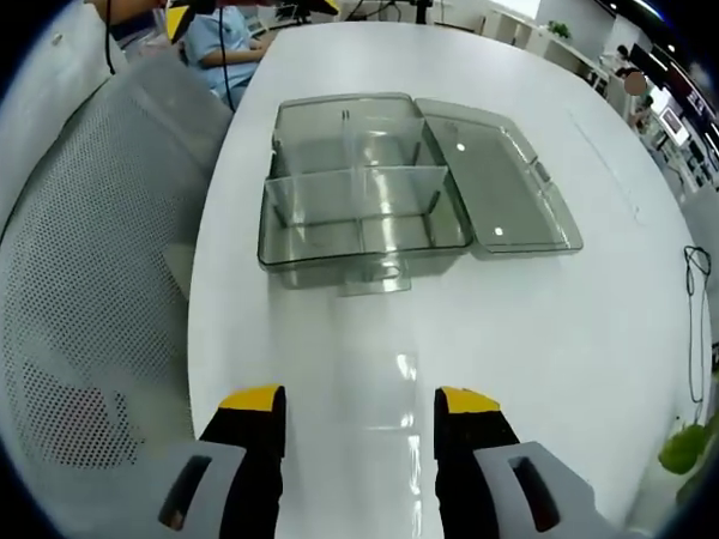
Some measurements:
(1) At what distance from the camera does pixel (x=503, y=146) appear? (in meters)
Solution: Around 0.192 m.
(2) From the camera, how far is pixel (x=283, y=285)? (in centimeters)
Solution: Around 16.3 cm.
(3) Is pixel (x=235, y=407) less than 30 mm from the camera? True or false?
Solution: False.
